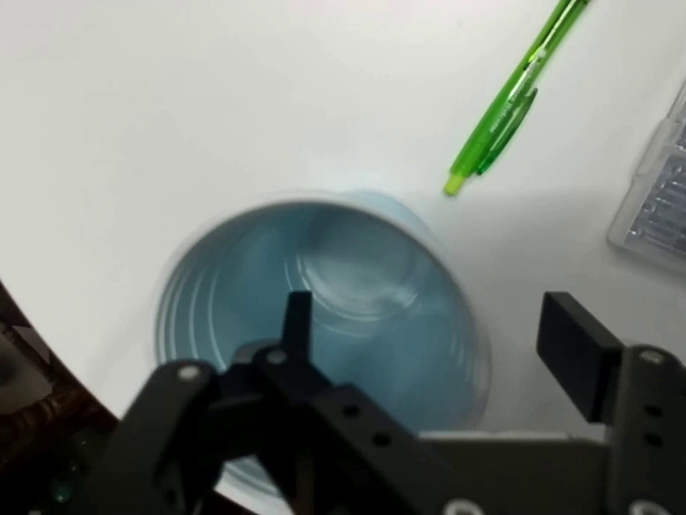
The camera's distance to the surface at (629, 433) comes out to 8.9 centimetres.
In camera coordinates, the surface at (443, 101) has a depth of 23.3 centimetres.
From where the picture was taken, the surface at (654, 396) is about 10.0 centimetres away.
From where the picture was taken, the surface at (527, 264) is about 24.7 centimetres away.
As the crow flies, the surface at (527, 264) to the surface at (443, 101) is 8.4 centimetres.
